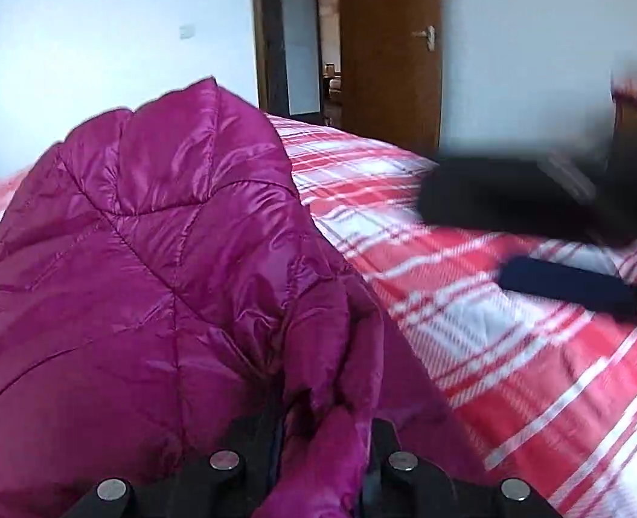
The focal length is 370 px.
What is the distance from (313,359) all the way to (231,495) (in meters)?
0.046

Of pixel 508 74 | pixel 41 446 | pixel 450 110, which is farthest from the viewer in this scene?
pixel 450 110

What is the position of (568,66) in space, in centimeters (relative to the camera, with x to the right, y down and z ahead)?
(127.9, -101.6, 140.0)

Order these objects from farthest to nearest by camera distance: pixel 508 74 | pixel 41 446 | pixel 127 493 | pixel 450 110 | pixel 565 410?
pixel 450 110 → pixel 508 74 → pixel 565 410 → pixel 41 446 → pixel 127 493

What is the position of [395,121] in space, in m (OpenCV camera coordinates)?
(0.549, -0.991, 2.497)

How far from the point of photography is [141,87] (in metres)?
1.831

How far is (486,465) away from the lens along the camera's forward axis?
12.9 cm

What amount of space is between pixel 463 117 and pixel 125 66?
2.061 m

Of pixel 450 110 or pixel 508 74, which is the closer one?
pixel 508 74

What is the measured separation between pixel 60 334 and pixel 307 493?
0.141 metres

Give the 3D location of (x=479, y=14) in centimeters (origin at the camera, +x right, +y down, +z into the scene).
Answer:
(94.8, -145.7, 169.4)

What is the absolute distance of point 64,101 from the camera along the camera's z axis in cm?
160.6

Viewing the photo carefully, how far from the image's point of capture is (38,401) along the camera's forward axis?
0.372ft

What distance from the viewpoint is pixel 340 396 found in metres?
0.092

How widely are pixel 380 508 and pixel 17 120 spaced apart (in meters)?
2.366

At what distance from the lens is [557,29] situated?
1.352 metres

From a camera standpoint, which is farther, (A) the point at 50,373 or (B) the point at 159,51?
(B) the point at 159,51

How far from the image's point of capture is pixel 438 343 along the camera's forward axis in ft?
0.649

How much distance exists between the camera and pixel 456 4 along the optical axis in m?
1.772

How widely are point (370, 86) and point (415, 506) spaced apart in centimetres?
288.8

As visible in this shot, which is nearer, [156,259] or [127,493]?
[127,493]

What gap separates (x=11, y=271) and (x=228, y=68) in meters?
2.289

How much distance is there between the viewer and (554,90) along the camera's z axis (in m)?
1.532
